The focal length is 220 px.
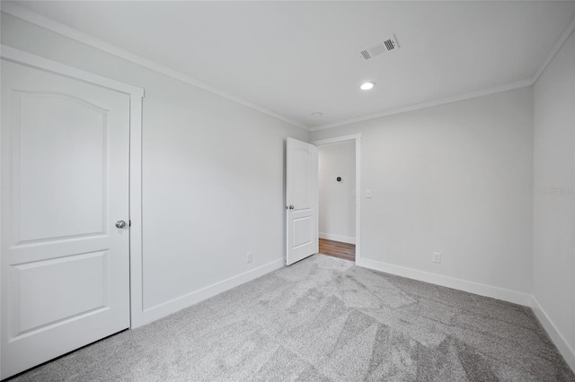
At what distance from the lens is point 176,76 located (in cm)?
215

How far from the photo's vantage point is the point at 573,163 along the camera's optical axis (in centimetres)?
149

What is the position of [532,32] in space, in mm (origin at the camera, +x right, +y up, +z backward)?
(1792, 1161, -1574)

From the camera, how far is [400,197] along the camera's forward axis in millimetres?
3068

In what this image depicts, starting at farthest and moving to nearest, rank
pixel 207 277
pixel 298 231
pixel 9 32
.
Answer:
pixel 298 231 > pixel 207 277 > pixel 9 32

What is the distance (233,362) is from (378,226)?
2576mm

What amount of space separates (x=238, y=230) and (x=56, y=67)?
6.96ft

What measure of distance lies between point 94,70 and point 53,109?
0.44 m

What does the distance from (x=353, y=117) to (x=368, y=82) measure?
1111 mm

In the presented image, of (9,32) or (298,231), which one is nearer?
(9,32)

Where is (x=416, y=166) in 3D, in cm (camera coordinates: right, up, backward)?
(176, 34, -294)

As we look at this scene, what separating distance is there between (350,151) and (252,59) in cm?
355

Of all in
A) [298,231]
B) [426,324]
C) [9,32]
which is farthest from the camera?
[298,231]

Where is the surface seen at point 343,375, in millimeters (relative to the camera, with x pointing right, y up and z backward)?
(369, -1213, -1413)

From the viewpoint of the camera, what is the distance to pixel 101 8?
1.40 metres

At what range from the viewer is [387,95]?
8.69 feet

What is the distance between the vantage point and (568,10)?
137 cm

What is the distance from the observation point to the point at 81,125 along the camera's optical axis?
1.63 meters

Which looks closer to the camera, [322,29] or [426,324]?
[322,29]

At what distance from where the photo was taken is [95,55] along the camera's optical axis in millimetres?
1703

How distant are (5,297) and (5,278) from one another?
0.12 metres

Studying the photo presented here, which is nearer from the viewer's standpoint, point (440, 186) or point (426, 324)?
point (426, 324)

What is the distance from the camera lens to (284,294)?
249 centimetres
